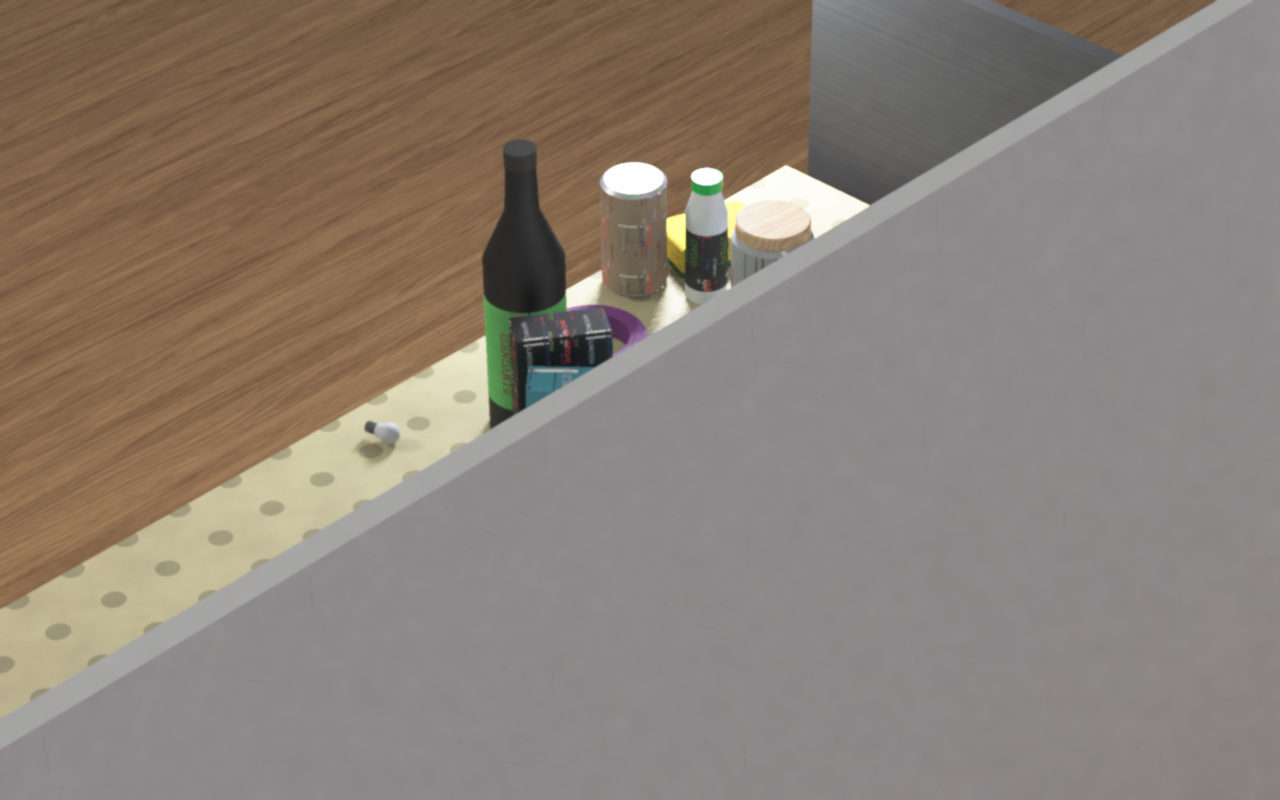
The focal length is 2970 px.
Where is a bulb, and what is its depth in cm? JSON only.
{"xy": [383, 431], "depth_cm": 276.3}
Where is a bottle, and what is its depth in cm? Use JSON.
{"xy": [706, 238], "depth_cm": 291.5}
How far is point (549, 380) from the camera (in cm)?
256.5
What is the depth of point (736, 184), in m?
4.423
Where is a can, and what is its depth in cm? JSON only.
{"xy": [633, 229], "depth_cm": 292.1}
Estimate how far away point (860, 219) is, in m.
2.006
